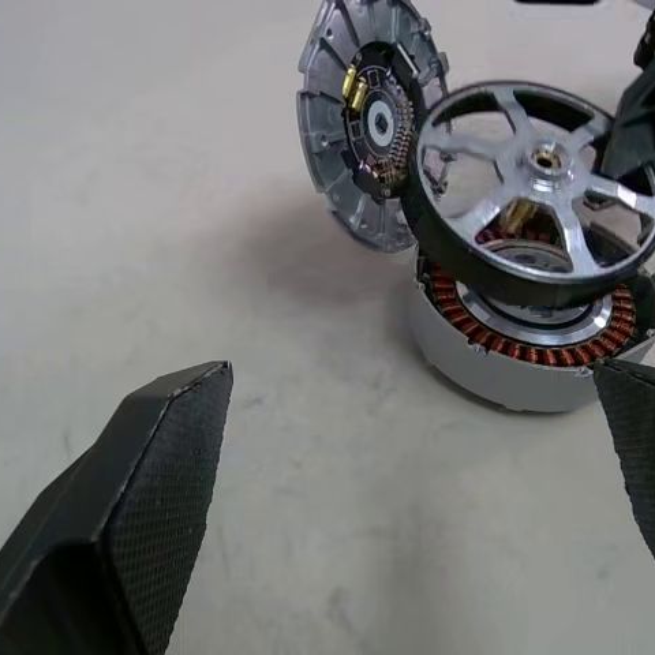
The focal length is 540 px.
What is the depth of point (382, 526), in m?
0.15
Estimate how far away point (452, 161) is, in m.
0.18
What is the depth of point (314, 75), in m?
0.14
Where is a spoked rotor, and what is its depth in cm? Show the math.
Position in the image: (546, 180)
Opposite edges: (418, 142), (653, 252)
Span in the image = √((653 − 418)² + (252 − 142)²) = 259 px
True span ≈ 7.8 cm
Distance from the camera = focal length × true span / span in the image = 540 × 7.8 / 259 = 16.3 cm
